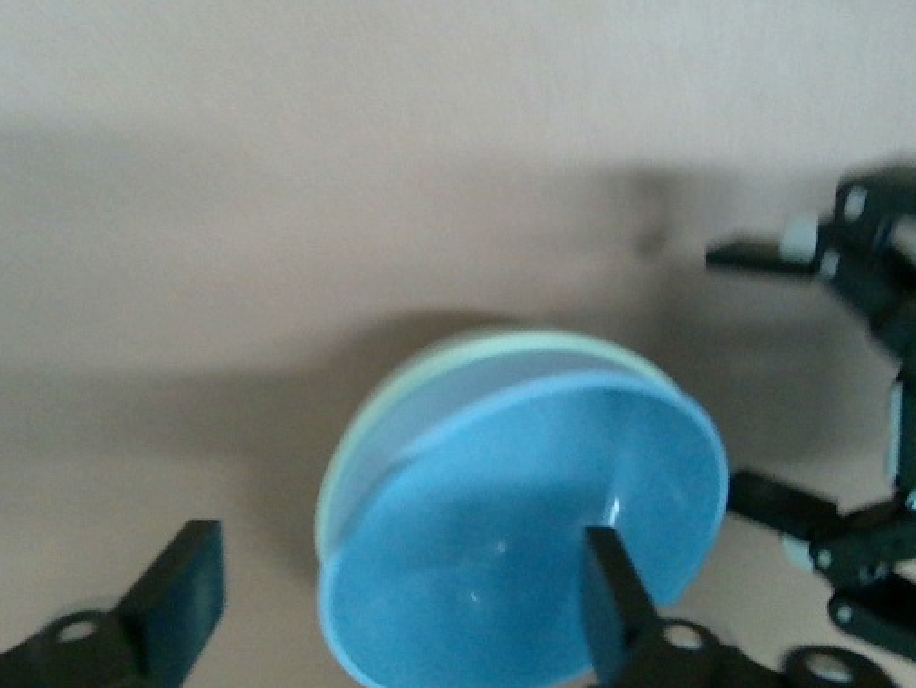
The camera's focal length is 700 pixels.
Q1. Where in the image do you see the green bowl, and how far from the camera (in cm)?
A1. (x=402, y=399), 19.9 cm

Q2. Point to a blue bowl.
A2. (x=522, y=542)

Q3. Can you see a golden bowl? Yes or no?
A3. no

